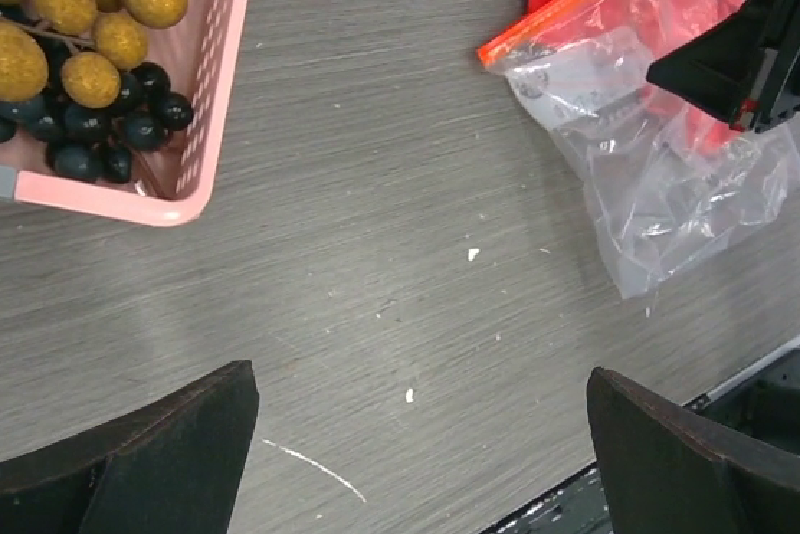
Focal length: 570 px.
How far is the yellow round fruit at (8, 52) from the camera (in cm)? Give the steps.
Physical size: about 2.7 cm
Opposite edges: (8, 23), (8, 101)
Size in pixels = 101 - 23 = 78 px
Distance = focal length * physical size / size in pixels = 570 * 2.7 / 78 = 19.7 cm
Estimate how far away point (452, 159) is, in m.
0.383
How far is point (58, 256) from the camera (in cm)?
27.4
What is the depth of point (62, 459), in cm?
8.2
